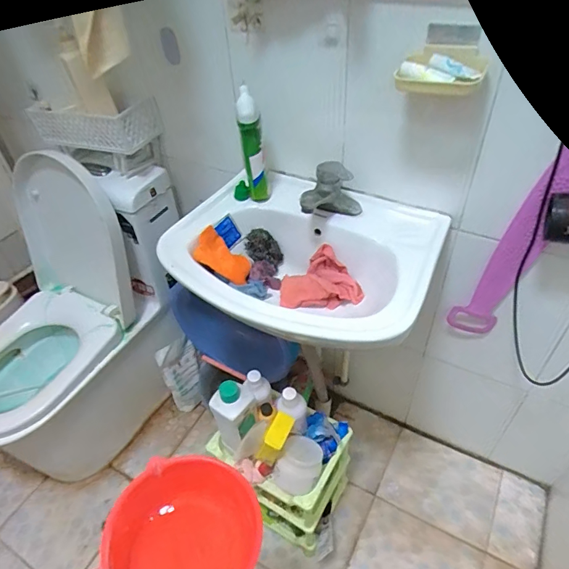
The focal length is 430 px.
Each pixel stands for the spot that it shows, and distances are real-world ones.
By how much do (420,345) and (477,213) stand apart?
1.345 ft

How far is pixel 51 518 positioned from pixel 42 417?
0.421 m

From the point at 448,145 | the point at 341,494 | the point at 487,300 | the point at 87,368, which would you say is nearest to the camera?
the point at 448,145

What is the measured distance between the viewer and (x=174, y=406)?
1.462 meters

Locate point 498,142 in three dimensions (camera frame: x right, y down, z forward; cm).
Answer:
(36.7, -24.2, 74.4)

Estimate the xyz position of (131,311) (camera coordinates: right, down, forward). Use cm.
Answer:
(-44.3, 7.8, 126.1)

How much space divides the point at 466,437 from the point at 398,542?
348mm

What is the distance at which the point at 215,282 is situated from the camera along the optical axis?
0.781 meters

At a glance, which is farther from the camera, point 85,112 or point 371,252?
point 85,112

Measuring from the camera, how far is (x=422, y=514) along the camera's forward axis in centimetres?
119.9

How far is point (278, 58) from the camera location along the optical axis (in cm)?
90.6

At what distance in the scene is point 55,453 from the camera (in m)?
1.251

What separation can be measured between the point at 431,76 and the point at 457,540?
1126 mm

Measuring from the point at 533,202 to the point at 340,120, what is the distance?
0.382 m

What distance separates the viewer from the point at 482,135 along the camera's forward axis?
72.6 centimetres

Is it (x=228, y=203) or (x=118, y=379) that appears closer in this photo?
(x=228, y=203)

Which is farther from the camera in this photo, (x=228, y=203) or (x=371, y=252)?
(x=228, y=203)

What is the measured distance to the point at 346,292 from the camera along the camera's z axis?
85.4 cm

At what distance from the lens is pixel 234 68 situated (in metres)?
0.934

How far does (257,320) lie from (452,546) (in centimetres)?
91.0

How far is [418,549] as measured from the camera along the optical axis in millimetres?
1138

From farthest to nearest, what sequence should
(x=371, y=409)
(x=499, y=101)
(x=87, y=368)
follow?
(x=371, y=409), (x=87, y=368), (x=499, y=101)

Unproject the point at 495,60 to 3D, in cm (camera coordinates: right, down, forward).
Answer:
(31.2, -33.1, 64.4)
